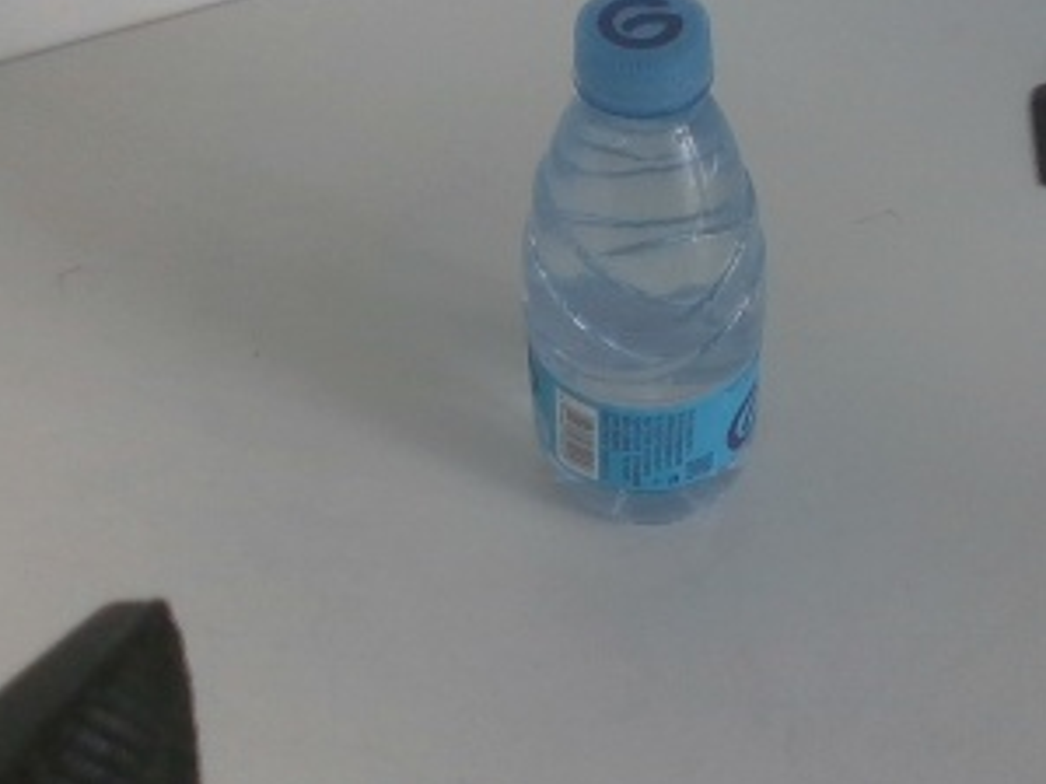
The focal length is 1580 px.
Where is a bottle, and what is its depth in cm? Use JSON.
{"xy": [645, 236], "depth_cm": 38.2}
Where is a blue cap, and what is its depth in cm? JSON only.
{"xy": [645, 22], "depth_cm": 35.9}
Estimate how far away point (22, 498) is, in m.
0.473
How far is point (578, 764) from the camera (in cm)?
41.6
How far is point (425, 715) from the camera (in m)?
0.425
